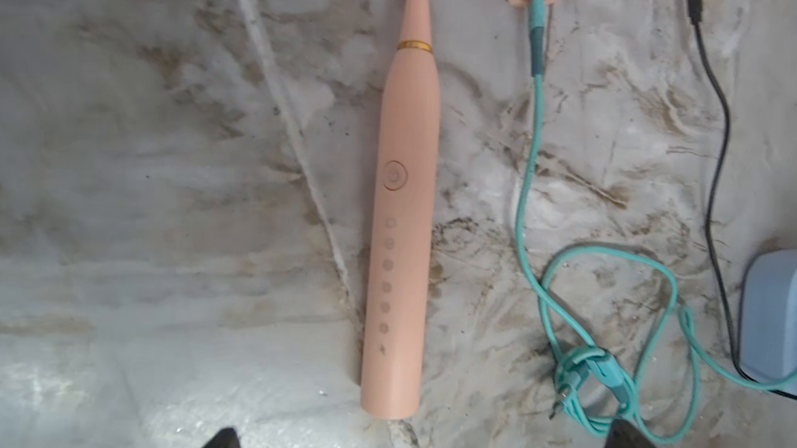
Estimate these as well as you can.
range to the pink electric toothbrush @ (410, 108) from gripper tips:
0.10 meters
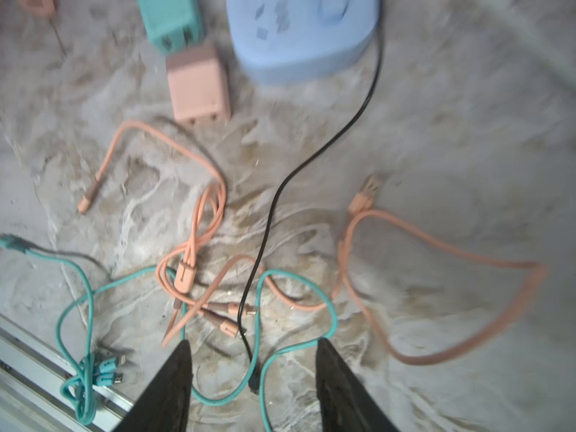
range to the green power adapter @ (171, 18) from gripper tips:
0.21 meters
